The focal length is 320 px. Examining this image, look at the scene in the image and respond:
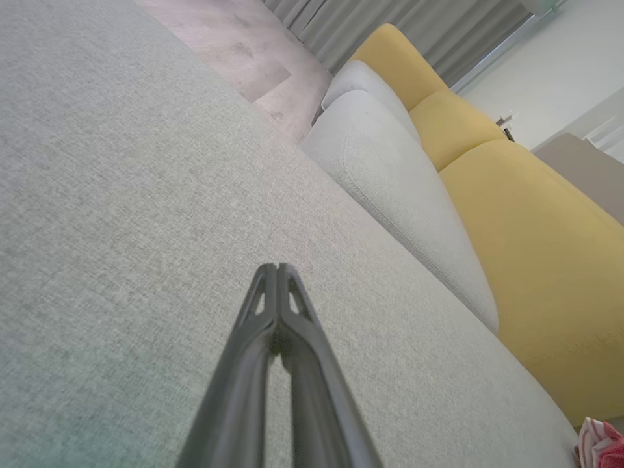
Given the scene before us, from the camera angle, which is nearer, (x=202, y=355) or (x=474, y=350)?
(x=202, y=355)

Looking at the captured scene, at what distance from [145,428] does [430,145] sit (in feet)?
6.543

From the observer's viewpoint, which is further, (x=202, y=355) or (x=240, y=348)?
(x=202, y=355)

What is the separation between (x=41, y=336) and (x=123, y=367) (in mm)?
29

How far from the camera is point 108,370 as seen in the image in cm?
10.3

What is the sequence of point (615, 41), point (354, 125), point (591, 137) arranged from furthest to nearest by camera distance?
1. point (615, 41)
2. point (591, 137)
3. point (354, 125)

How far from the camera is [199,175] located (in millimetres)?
198

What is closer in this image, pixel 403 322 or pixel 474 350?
pixel 403 322

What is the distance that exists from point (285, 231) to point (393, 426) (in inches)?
5.60

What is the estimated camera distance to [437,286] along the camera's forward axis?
16.83 inches

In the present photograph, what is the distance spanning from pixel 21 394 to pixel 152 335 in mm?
45

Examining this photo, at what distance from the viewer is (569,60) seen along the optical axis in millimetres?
2067

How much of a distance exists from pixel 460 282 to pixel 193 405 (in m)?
0.666

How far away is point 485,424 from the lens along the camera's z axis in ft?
0.898

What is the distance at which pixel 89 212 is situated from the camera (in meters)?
0.130

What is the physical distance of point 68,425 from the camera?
8.8 centimetres

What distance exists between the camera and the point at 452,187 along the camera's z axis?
4.780 feet

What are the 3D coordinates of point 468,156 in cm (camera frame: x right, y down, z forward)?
(71.5, -35.5, 155.9)

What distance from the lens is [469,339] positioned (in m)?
0.372

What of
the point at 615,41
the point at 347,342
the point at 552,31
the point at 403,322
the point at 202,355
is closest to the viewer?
the point at 202,355

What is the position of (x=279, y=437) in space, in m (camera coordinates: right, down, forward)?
(-0.014, 0.090, 0.135)

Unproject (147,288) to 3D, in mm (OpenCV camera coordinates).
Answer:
(-72, 24, 130)

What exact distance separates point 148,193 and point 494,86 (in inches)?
122.18
